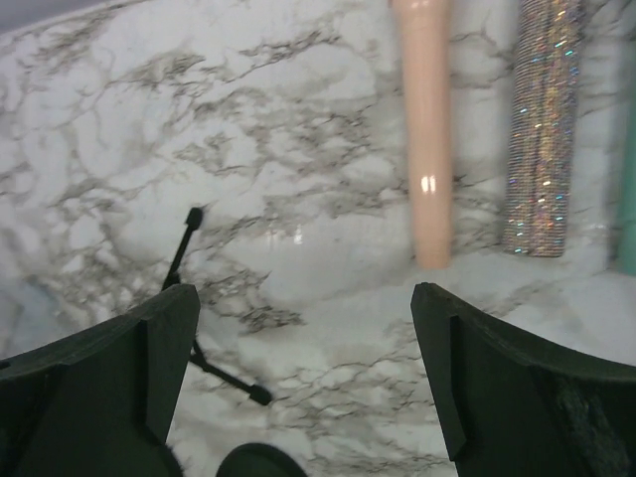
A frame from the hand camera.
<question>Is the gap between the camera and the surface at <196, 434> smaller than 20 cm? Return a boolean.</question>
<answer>false</answer>
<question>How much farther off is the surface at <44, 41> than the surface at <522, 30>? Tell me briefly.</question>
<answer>My estimate is 21.2 cm.</answer>
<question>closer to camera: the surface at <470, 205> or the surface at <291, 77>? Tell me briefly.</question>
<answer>The surface at <470, 205> is closer.</answer>
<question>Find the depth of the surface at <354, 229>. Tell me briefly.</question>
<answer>Maybe 33.8 cm.</answer>
